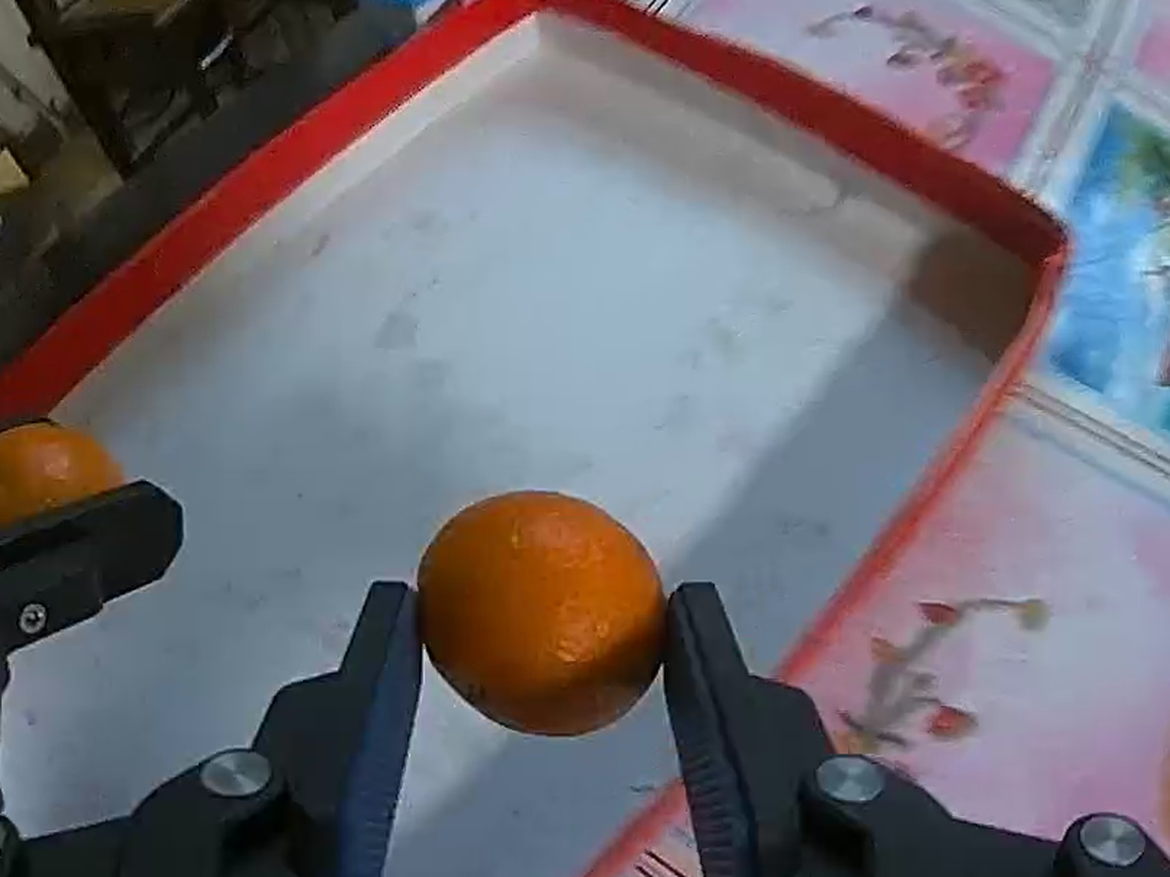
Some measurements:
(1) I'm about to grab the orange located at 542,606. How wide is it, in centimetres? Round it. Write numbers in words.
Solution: three centimetres
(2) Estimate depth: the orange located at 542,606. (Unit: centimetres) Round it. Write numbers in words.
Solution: eleven centimetres
